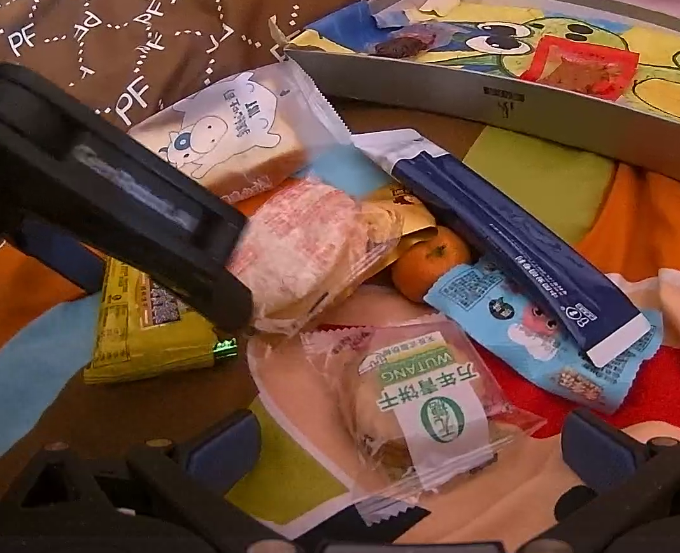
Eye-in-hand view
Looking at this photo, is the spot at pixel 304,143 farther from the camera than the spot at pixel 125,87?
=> no
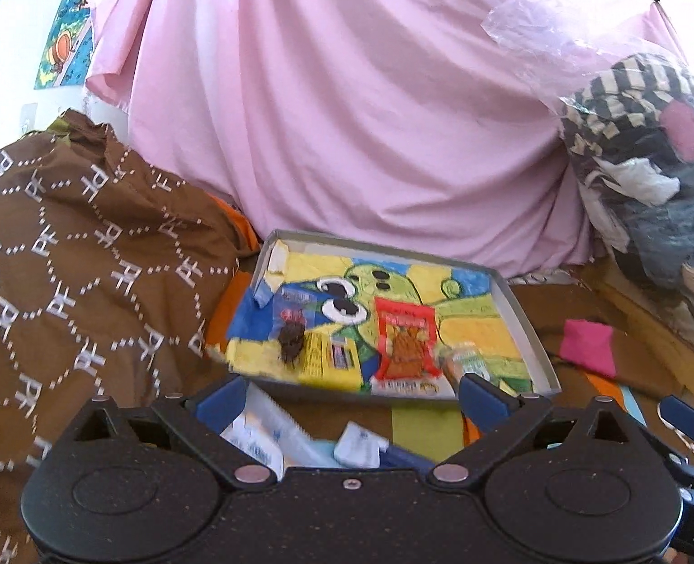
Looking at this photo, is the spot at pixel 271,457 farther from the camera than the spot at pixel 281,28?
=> no
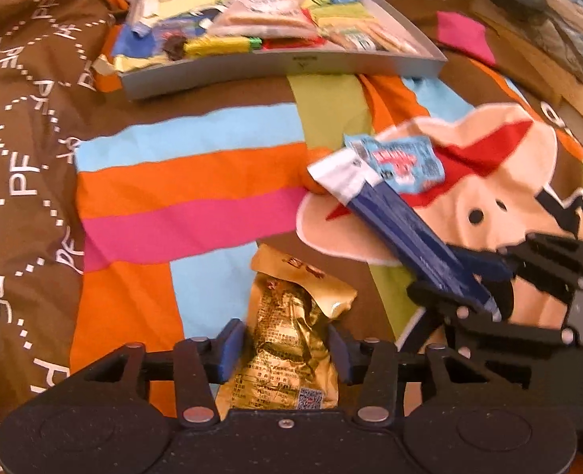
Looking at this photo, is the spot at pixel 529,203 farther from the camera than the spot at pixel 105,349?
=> yes
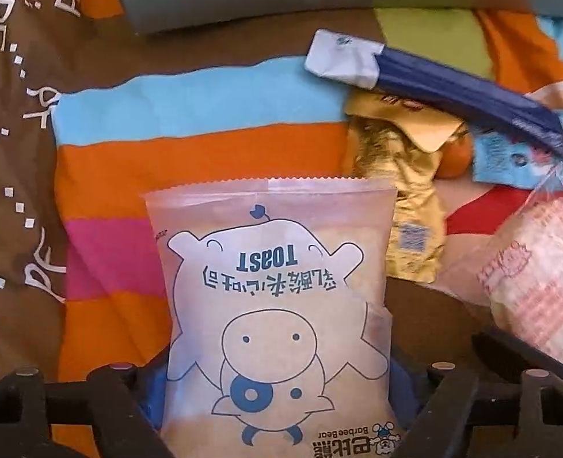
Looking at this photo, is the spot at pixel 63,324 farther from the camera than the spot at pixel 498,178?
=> no
